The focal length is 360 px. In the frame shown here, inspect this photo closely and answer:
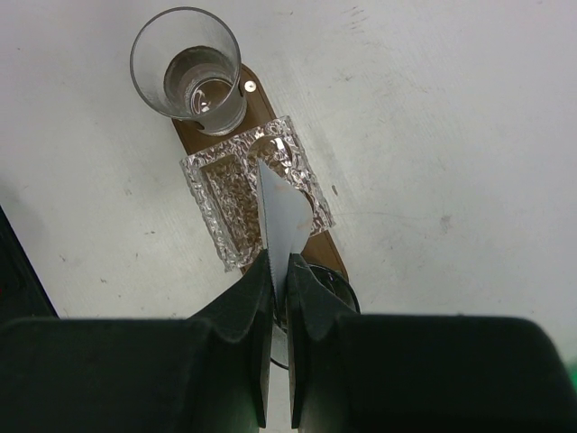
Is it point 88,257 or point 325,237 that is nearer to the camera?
point 325,237

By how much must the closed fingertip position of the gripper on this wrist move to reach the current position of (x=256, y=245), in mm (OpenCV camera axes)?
(-22, 6, 143)

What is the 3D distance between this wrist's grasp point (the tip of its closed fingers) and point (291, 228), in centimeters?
2.2

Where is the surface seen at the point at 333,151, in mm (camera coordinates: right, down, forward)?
(52, -71, 395)

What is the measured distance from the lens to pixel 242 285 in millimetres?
103

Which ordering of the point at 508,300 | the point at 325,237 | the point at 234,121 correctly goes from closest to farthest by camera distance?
the point at 234,121
the point at 325,237
the point at 508,300

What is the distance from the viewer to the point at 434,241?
1.300ft

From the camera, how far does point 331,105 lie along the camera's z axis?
1.291 feet

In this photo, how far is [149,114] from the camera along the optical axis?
0.396 metres

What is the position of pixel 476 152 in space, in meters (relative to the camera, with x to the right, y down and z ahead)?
(0.212, -0.071, 0.393)

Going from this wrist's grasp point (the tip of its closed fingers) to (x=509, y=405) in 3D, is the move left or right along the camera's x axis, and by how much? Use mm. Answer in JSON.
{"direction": "right", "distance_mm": 21}

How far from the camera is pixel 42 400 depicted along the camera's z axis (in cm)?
2.9

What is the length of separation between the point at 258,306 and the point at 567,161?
450 millimetres

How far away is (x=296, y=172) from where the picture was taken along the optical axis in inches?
11.48

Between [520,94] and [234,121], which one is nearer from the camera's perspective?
[234,121]

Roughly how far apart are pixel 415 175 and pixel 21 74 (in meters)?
0.458

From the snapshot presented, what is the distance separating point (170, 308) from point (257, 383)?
0.362 metres

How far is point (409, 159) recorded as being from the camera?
1.293ft

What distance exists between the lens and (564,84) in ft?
1.279

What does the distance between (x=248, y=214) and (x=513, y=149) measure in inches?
12.22

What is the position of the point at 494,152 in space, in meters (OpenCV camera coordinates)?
(0.232, -0.070, 0.393)

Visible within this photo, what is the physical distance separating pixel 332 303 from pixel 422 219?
337 millimetres

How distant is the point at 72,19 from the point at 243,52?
0.647 feet

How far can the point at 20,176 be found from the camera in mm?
400

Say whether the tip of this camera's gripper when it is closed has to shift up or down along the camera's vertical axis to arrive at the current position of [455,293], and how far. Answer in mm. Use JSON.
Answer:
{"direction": "down", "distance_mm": 69}

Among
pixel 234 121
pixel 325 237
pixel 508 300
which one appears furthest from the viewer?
pixel 508 300
